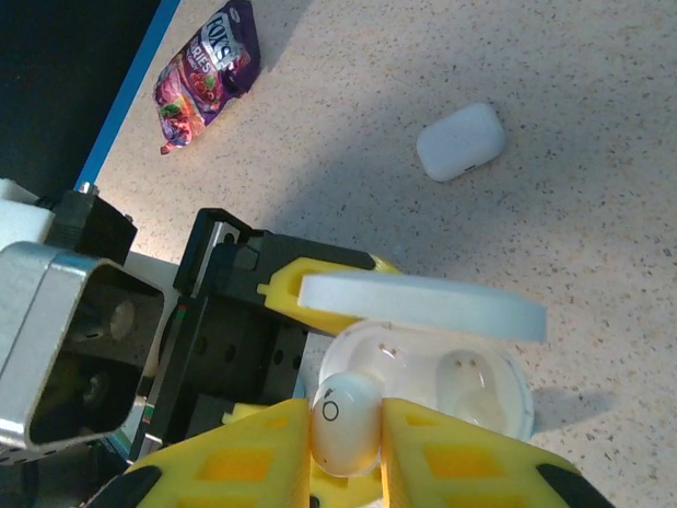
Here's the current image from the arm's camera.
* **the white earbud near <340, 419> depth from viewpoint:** 3 in
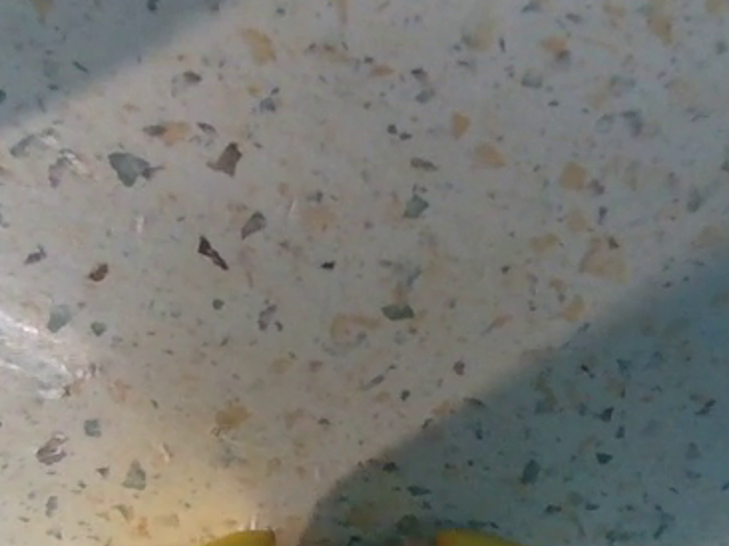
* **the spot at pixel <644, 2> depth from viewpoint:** 3 in
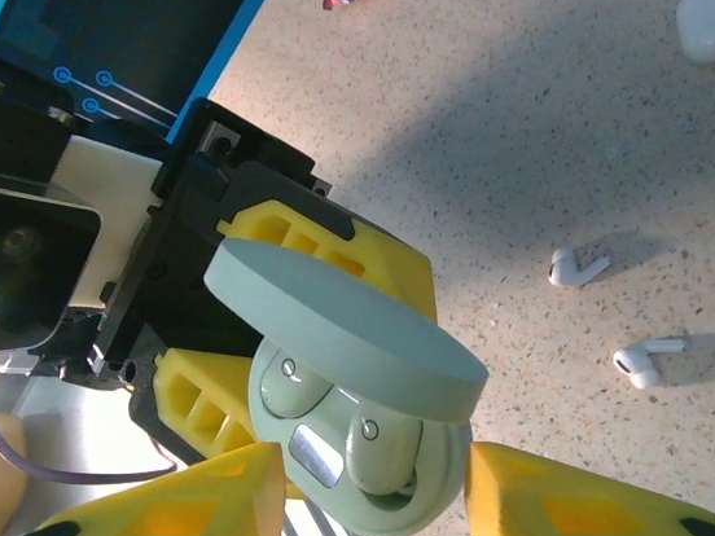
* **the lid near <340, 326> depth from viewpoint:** 3 in
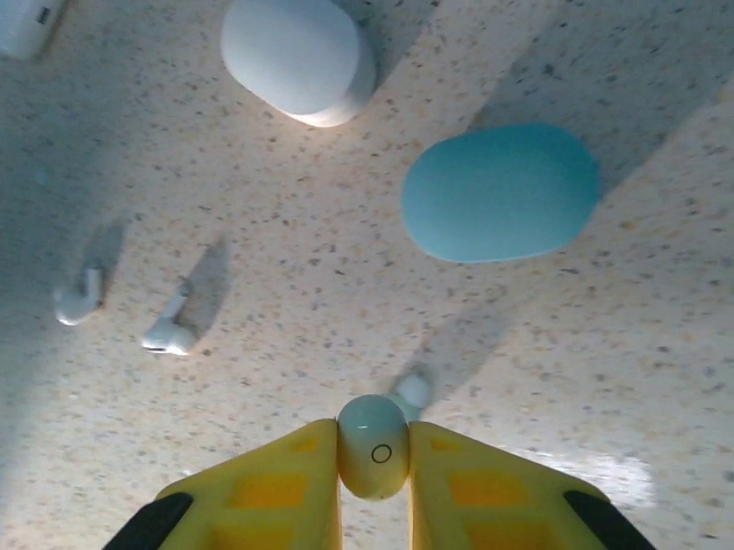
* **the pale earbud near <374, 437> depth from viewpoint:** 3 in
